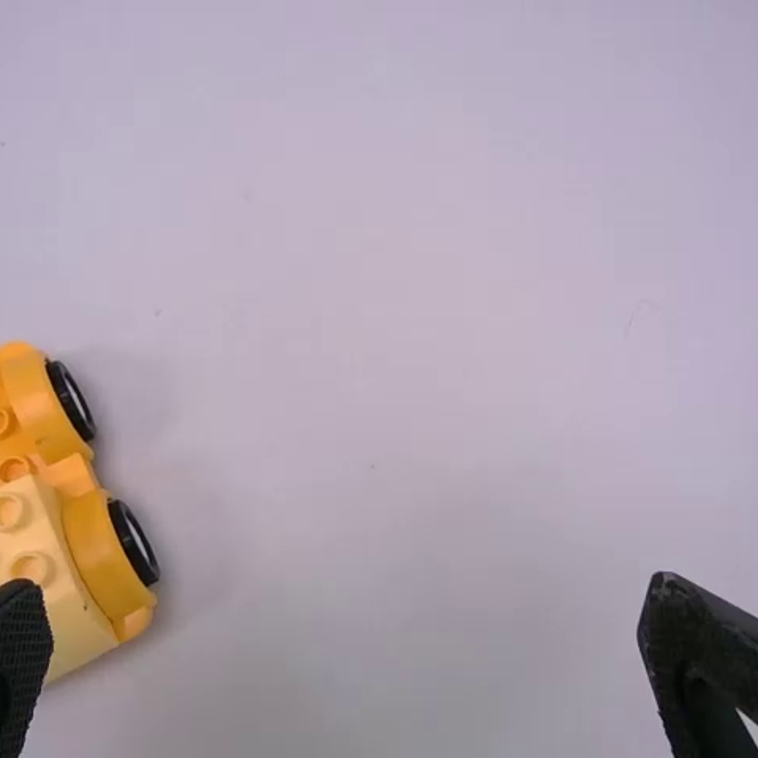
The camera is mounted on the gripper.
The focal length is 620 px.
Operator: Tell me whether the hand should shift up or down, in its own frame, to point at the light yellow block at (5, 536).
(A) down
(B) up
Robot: (A)
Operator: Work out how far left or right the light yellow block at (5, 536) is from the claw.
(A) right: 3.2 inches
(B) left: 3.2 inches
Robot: (B)
